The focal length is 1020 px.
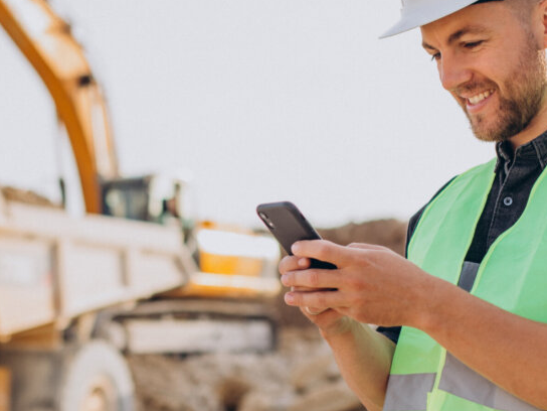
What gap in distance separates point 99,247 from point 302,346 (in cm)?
824

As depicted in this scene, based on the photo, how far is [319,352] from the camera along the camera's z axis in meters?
13.8

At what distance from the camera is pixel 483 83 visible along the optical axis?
5.82 ft

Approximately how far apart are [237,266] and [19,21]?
3.86 m

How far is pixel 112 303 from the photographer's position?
9.46m

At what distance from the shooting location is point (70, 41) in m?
10.8

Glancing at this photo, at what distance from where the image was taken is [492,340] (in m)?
1.49

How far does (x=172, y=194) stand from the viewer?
1072 centimetres

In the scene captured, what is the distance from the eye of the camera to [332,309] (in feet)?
5.82

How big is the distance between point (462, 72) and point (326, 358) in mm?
9816

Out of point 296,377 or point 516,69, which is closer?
point 516,69

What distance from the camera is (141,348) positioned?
10979 millimetres

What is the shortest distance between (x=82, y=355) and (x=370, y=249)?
789 centimetres

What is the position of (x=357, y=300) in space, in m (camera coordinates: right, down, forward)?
(0.12, 0.14, 1.54)

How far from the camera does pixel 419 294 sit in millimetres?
1515

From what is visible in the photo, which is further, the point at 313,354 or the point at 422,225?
the point at 313,354

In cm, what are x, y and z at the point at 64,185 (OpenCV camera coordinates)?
(-199, -19, 964)

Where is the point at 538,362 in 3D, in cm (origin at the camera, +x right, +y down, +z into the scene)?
(37, 22, 148)

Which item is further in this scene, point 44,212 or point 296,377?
point 296,377

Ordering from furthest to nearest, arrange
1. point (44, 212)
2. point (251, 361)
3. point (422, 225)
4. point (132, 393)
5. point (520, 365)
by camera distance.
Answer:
point (251, 361), point (132, 393), point (44, 212), point (422, 225), point (520, 365)

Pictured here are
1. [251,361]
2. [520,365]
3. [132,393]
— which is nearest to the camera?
[520,365]

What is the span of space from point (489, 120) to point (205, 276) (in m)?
9.56

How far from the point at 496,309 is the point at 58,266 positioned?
284 inches
